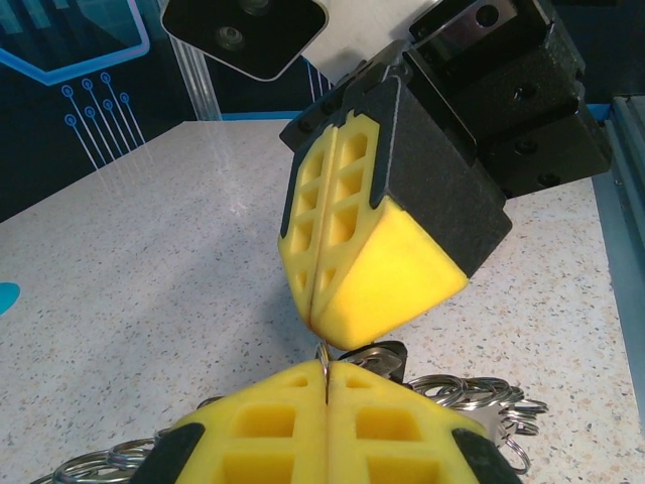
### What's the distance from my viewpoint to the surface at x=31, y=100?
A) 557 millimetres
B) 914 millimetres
A

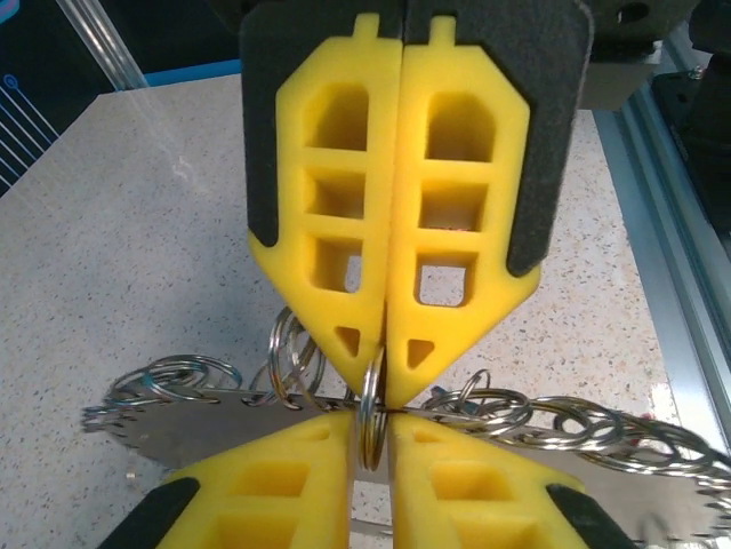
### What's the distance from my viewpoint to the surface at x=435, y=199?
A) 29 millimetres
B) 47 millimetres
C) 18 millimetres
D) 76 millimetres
D

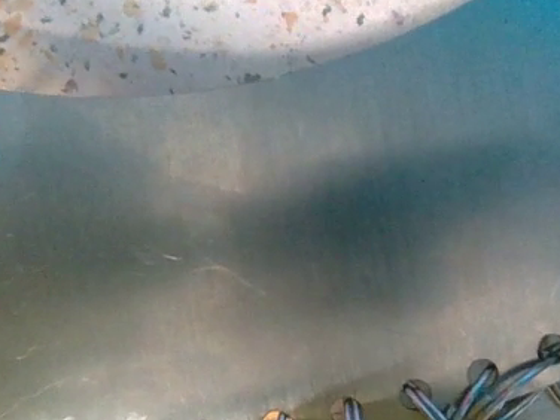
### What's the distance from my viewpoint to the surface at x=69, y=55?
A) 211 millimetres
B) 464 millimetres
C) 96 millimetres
C

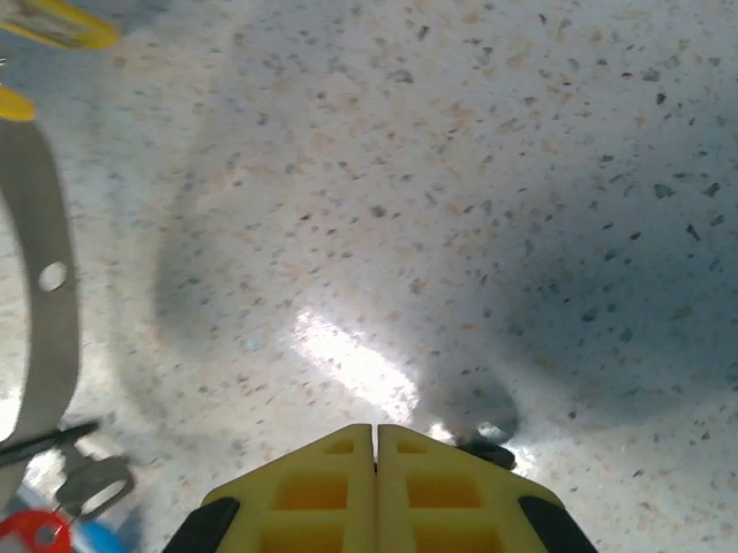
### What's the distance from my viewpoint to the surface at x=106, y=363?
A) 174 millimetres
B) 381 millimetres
A

